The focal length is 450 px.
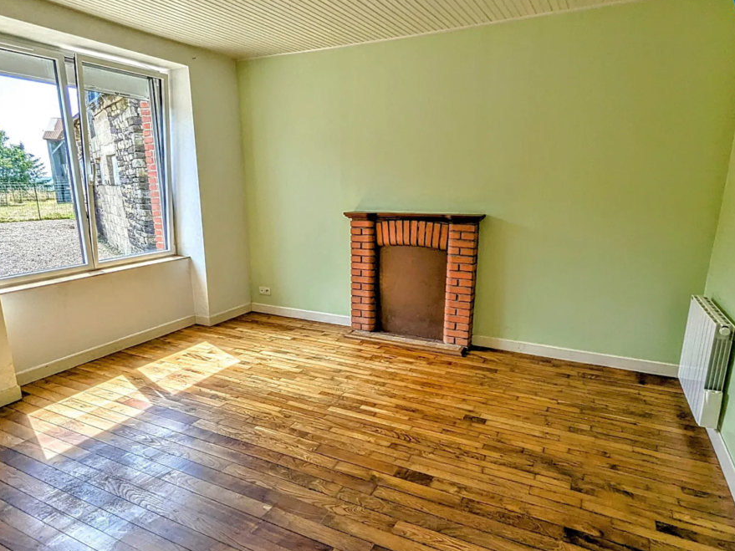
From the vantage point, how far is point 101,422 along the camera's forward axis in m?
2.76

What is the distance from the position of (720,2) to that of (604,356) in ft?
8.21

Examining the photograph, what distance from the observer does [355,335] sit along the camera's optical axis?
439 centimetres

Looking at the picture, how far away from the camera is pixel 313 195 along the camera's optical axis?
464cm

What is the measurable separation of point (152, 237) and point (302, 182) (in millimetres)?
1598

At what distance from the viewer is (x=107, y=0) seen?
311 cm

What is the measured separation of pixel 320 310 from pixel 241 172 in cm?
174

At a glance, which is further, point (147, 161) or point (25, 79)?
point (147, 161)

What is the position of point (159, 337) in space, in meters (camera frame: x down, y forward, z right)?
(0.61, 4.33, -2.04)

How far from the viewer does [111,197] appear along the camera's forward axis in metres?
3.97

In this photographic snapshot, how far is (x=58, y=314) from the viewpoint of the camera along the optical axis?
3.47 metres

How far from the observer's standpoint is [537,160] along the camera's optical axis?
3609 mm

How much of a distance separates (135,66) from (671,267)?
4721 millimetres

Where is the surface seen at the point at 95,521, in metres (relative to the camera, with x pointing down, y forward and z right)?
(1.11, 1.94, -1.22)

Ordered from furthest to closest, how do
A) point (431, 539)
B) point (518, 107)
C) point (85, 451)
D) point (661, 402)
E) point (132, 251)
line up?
point (132, 251)
point (518, 107)
point (661, 402)
point (85, 451)
point (431, 539)

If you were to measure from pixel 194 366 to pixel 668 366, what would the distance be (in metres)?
3.75

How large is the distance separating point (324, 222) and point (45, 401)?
278cm

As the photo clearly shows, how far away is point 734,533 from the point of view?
6.23 feet

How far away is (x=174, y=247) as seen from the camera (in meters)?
4.63

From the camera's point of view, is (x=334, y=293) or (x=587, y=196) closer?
(x=587, y=196)

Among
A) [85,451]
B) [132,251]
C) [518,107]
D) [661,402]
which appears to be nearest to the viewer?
[85,451]

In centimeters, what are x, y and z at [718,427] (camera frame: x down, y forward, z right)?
(86, 252, 198)

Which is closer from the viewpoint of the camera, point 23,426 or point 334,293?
point 23,426
